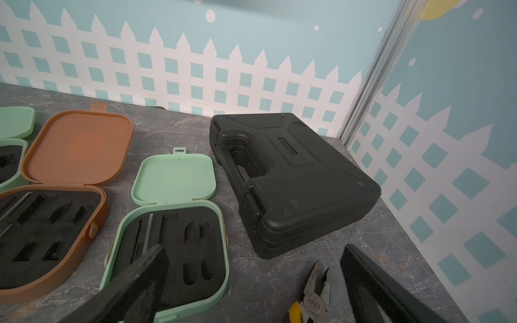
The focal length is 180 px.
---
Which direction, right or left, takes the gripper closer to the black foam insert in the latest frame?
left
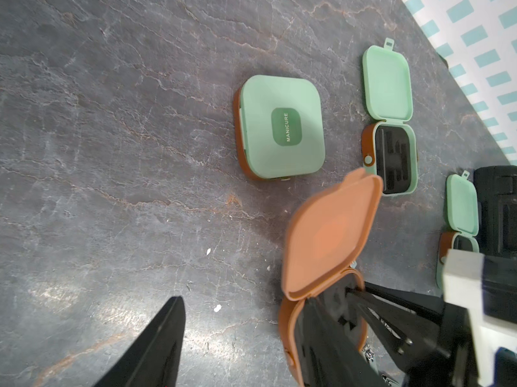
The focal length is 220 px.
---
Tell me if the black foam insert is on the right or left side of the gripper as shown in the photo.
right
